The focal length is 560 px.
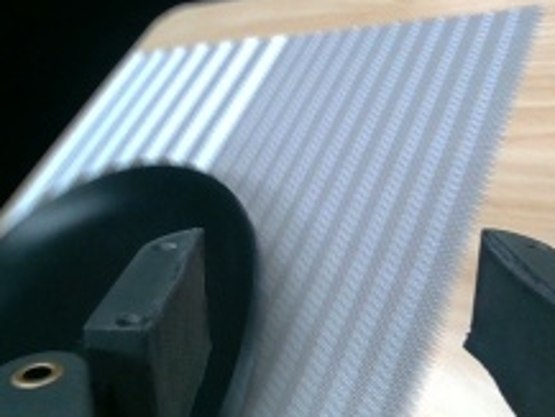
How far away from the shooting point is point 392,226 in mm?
226

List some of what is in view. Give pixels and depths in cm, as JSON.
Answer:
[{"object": "plate", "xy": [47, 287], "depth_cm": 29.1}, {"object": "placemat", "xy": [369, 188], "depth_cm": 24.5}]

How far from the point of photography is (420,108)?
26.1 cm

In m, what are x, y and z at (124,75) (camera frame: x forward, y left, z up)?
(0.432, 0.116, 0.101)

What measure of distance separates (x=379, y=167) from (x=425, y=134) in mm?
26

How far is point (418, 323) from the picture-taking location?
194mm

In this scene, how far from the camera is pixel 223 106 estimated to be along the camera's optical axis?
34.0cm

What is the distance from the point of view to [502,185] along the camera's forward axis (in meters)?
0.214

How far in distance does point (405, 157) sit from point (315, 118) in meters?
0.063

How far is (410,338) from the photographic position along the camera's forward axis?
192 millimetres

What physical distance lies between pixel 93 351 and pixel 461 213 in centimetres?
17.3

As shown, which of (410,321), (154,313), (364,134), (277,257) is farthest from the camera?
(364,134)

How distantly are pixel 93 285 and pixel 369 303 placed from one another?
5.75 inches

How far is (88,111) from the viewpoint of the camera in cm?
42.0

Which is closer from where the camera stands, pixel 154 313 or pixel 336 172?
pixel 154 313

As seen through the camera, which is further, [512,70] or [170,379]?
[512,70]

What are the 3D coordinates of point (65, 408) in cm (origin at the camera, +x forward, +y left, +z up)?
(6.3, 2.4, -2.3)

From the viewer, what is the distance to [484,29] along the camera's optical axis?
275 mm
